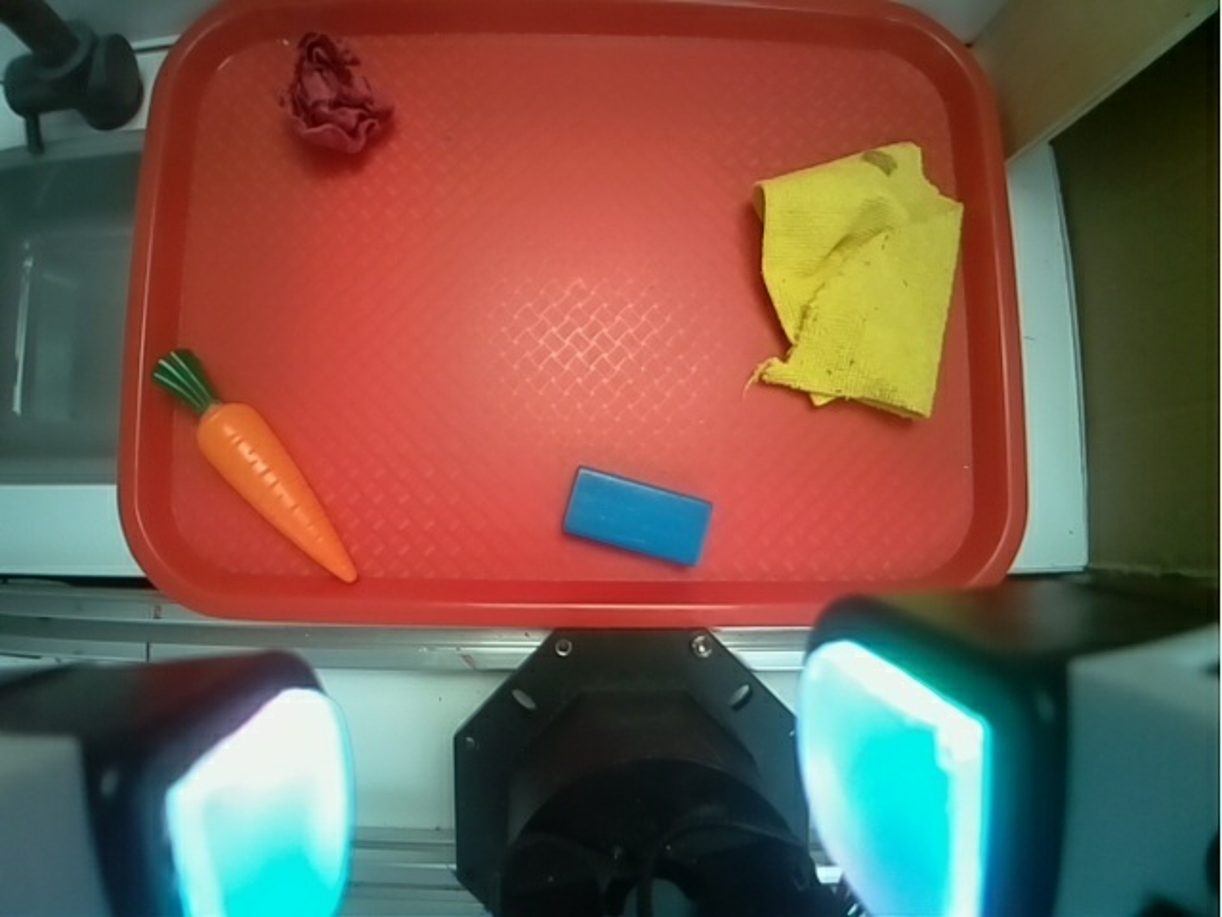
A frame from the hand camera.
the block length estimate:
0.060m.
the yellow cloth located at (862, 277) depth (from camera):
0.268m.
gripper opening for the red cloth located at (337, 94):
0.043m.
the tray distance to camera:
0.275m.
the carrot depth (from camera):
0.260m.
